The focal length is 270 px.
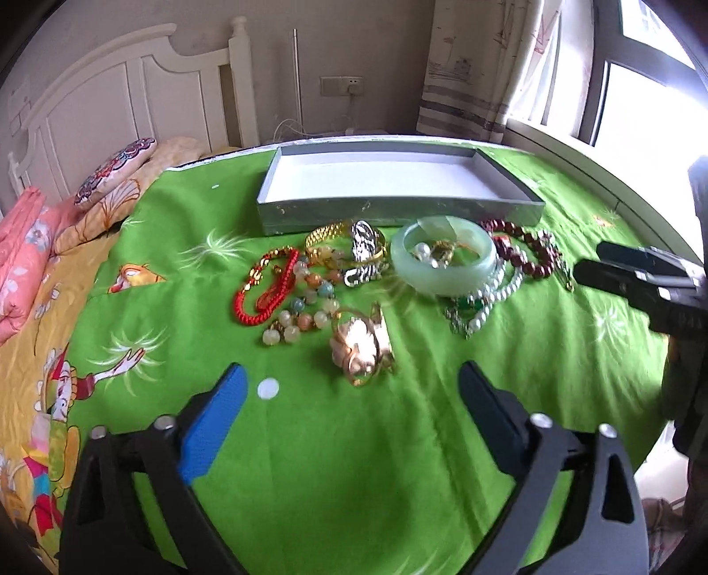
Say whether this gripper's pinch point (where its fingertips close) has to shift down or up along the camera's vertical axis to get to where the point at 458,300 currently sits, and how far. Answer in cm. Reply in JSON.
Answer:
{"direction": "up", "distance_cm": 2.9}

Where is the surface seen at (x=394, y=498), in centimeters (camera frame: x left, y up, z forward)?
(-1.9, -9.3, 9.6)

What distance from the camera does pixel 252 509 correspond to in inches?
3.51

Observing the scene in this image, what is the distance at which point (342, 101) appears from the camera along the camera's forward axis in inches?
35.49

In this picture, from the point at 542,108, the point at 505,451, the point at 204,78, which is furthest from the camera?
the point at 204,78

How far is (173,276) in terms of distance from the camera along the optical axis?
0.188 m

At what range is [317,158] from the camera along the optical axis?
330mm

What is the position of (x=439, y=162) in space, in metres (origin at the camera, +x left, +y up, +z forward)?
(-0.126, 0.186, 0.350)

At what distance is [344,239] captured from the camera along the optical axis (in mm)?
221

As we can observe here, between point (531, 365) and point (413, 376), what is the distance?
8.0 cm

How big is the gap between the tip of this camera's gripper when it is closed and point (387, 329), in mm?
38

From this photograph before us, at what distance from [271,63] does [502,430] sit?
1165 mm

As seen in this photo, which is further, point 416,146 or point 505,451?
point 416,146

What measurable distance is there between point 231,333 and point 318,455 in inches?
3.57

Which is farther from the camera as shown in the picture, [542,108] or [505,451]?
[542,108]

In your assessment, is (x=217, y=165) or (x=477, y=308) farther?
(x=217, y=165)

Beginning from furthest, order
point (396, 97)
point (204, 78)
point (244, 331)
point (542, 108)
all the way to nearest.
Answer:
point (396, 97) → point (204, 78) → point (542, 108) → point (244, 331)

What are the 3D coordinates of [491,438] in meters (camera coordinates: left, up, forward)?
(-0.046, -0.048, 0.072)

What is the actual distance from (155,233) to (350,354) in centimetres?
26.0

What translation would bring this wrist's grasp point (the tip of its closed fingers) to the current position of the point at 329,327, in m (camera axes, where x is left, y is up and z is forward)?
(0.014, 0.013, 0.031)

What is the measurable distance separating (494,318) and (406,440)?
0.326 ft

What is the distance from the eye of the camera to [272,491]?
0.097 metres

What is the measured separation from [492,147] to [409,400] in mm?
561

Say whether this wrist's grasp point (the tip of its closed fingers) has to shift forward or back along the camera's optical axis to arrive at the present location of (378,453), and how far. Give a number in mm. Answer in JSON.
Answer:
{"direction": "back", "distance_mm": 19}

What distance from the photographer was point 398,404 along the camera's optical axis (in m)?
0.129

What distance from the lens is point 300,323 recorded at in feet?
0.516

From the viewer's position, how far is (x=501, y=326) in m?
0.161
